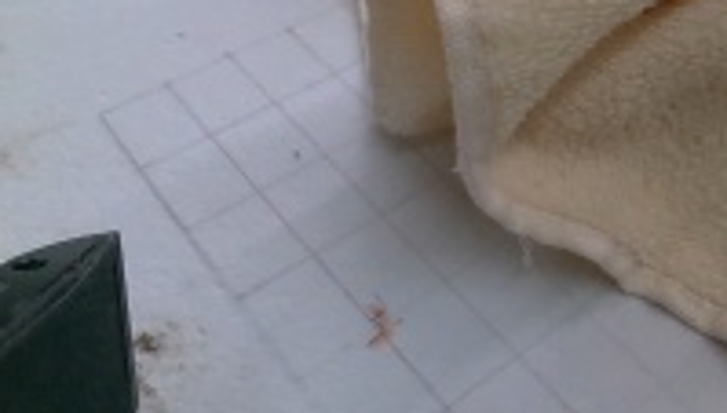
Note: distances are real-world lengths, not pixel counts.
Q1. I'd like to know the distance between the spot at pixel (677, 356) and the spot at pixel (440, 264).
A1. 0.055m

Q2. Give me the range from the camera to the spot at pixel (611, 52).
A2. 0.165m

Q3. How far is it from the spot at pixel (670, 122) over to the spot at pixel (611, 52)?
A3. 0.020m

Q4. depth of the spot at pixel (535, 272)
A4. 0.178m

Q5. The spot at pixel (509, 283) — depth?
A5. 0.176m

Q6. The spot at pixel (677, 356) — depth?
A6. 0.164m

